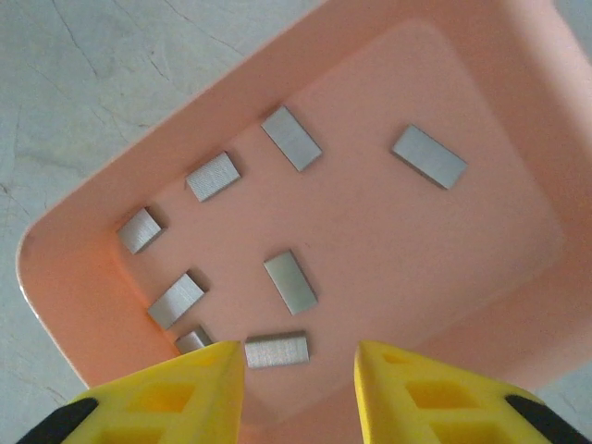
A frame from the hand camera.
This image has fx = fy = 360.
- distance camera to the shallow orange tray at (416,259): 15.0 centimeters.
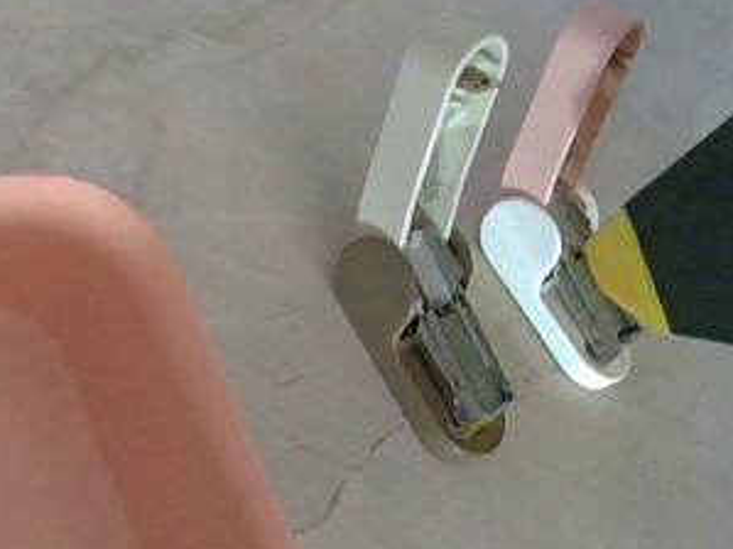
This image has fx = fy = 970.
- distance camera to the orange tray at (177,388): 17.9 centimeters.
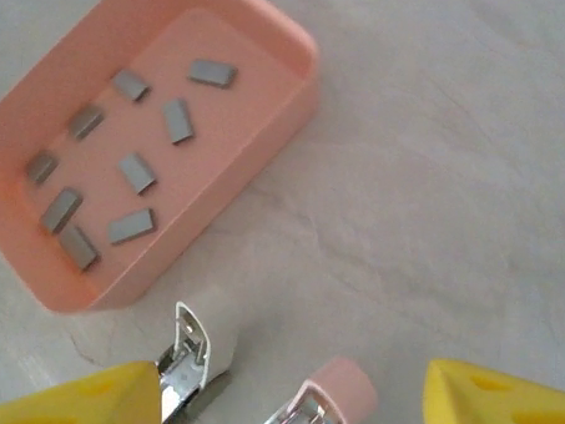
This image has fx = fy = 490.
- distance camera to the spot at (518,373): 21.4 centimeters.
